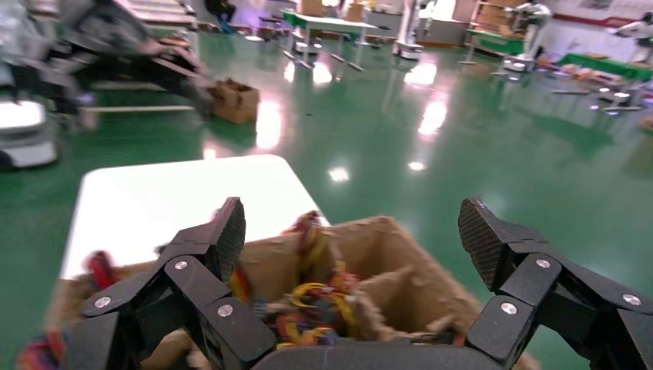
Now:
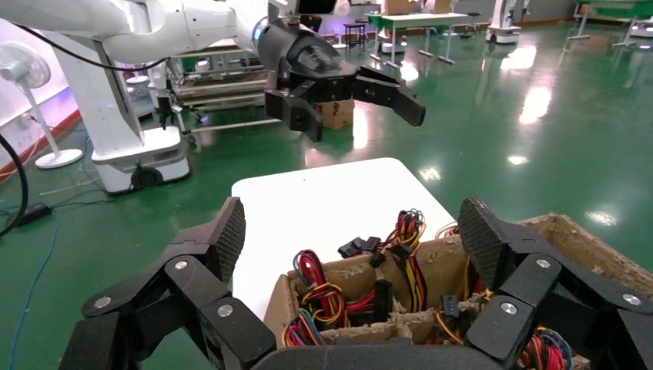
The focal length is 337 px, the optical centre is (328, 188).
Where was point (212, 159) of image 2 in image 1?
[89, 144]
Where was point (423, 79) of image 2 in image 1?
[333, 83]
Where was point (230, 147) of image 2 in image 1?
[115, 133]
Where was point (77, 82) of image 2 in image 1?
out of view
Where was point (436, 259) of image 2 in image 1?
[261, 259]
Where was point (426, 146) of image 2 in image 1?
[332, 147]
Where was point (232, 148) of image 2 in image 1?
[118, 134]
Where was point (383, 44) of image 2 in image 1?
[297, 43]
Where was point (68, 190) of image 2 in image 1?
out of view
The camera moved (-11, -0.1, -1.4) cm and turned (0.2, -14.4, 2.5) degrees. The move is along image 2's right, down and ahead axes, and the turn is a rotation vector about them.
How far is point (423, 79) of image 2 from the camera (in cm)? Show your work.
Match in image 1: (333, 83)
Lens distortion: small
Without the rotation = (333, 83) rotated by (-0.2, 14.4, -2.5) degrees = (415, 79)
Shift in x = 415 − 423 = -8 px, too small to triangulate
Depth by eye ≈ 420.2 cm
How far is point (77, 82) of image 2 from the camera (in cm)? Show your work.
Match in image 1: out of view, so can't triangulate
Depth by eye ≈ 172.2 cm
